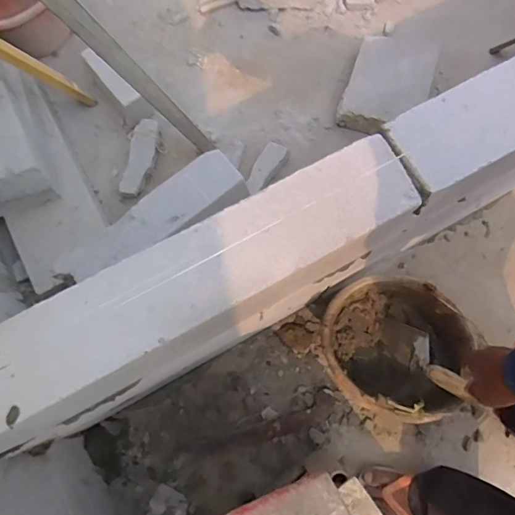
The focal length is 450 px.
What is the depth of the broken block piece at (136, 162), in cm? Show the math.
Edges: (149, 118), (129, 197)
True span: about 20.6 cm
Apparent span = sqrt((149 - 129)^2 + (197 - 118)^2) = 81 px
Distance from the camera = focal length * true span / apparent span = 450 * 20.6 / 81 = 114.4 cm
